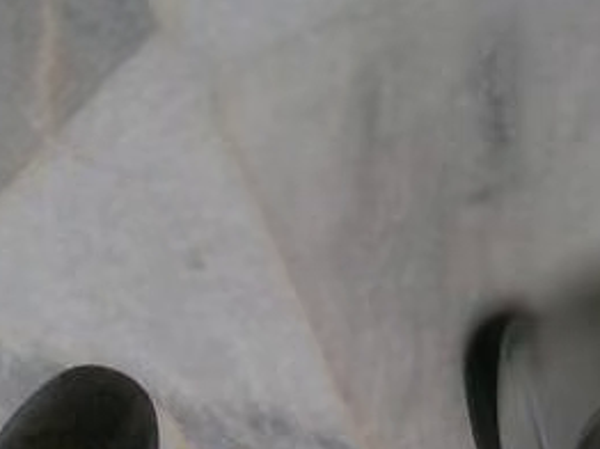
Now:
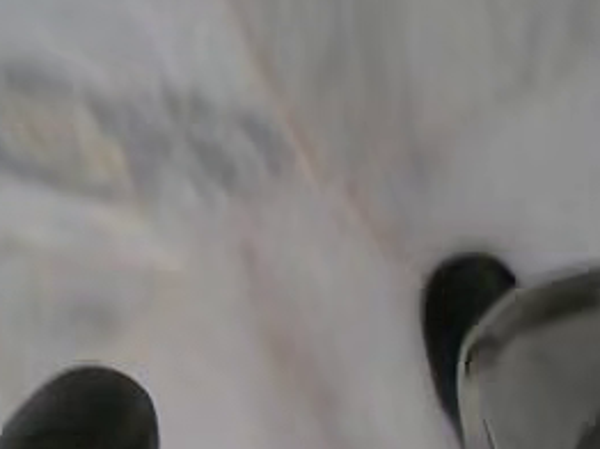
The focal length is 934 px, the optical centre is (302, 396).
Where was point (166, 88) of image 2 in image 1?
[249, 405]
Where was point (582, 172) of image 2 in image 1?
out of view
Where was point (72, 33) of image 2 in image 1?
[161, 348]
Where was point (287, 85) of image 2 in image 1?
[366, 413]
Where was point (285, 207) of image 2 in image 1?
out of view
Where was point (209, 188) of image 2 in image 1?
out of view
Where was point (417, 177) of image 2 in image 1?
out of view
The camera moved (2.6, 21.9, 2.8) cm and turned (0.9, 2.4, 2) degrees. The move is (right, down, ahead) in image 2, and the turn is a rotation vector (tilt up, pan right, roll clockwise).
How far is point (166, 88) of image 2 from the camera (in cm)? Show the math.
In image 1: (249, 405)
Lens distortion: small
With the camera's turn undone = (249, 405) rotated by (-0.9, -2.4, -2) degrees = (210, 422)
Disparity in y = 422 - 88 = 334 px
Pixels from centre = 422 - 396 = 26 px
Depth = (focal length * move down - pixels from centre * move ahead) / disparity = (934 * 21.9 - 26 * 2.8) / 334 = (20454.6 - 72.8) / 334 = 20381.8 / 334 = 61.0 cm
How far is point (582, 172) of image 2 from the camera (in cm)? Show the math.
In image 1: out of view, so can't triangulate
Depth: about 58.2 cm
